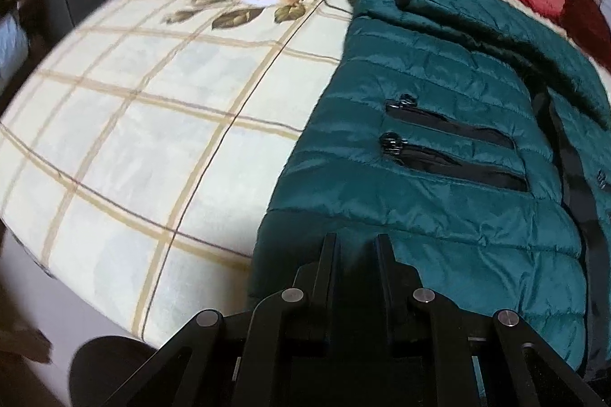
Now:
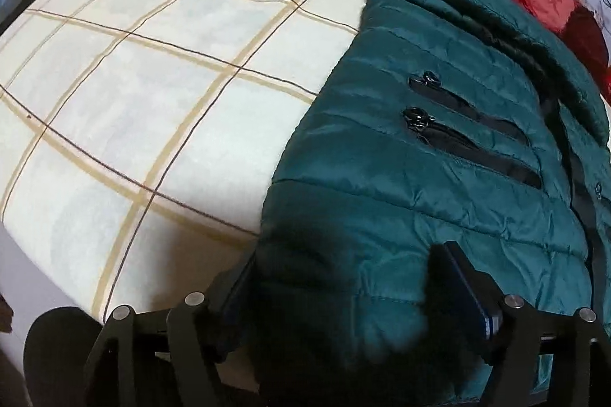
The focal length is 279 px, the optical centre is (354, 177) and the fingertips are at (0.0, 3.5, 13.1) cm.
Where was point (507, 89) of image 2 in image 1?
[490, 93]
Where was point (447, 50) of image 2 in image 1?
[426, 67]
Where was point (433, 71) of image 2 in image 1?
[409, 93]
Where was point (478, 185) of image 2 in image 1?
[452, 198]
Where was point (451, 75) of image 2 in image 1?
[429, 91]
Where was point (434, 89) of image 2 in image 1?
[410, 110]
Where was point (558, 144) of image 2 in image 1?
[550, 141]
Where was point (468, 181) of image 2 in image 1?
[442, 195]
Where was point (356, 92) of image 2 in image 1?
[333, 127]
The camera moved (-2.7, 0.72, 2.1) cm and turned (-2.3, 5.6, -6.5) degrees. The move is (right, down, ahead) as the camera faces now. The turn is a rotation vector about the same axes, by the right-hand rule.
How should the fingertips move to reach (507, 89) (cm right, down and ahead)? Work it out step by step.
In image 1: (490, 93)
Lens distortion: too large to triangulate
Depth ≈ 22.4 cm
Right of the camera ≈ 14.3 cm
Down from the camera ≈ -8.3 cm
From the fingertips = (right, down, depth) - fingertips = (14.3, -8.3, 22.4) - (0.0, 3.5, 13.1) = (14.3, -11.8, 9.3) cm
Is that point where the fingertips would close? no
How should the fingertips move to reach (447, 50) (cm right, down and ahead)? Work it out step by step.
In image 1: (426, 67)
Lens distortion: too large to triangulate
Depth ≈ 21.5 cm
Right of the camera ≈ 8.2 cm
Down from the camera ≈ -11.1 cm
From the fingertips = (right, down, depth) - fingertips = (8.2, -11.1, 21.5) - (0.0, 3.5, 13.1) = (8.2, -14.6, 8.4) cm
Is that point where the fingertips would close? no
